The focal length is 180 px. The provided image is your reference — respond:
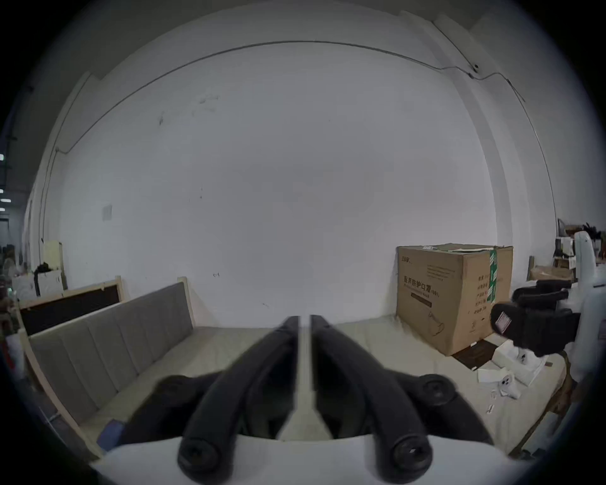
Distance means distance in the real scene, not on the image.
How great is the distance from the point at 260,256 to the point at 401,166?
1207 millimetres

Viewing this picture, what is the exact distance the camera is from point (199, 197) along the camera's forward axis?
1.111 metres

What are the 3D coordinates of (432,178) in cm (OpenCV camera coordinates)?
(103.5, -52.0, 114.3)

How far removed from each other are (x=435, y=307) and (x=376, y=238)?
0.591 meters

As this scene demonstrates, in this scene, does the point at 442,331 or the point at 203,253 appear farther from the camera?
the point at 203,253

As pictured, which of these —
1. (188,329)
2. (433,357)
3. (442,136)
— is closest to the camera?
(433,357)

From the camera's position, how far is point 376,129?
1.122 m

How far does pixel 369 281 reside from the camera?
1.159 m

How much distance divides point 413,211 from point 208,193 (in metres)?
1.481

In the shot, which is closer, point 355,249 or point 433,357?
point 433,357

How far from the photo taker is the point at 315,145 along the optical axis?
1.123 metres

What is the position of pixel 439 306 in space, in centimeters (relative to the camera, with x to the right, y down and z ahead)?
(67.9, 31.7, 69.5)

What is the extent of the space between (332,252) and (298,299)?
38.0cm

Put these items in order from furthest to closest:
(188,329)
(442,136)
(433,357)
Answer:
(442,136) > (188,329) > (433,357)

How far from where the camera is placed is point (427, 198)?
115.0 centimetres

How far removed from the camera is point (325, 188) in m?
1.134

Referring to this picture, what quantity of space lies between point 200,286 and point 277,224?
71.5 centimetres

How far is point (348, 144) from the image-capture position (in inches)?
44.38

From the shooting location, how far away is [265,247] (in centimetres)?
113.4

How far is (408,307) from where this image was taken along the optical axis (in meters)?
0.997

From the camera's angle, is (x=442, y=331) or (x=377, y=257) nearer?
(x=442, y=331)

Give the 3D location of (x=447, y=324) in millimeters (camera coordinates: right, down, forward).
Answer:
(684, 384, 616)

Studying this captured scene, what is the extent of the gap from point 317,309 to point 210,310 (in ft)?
2.508
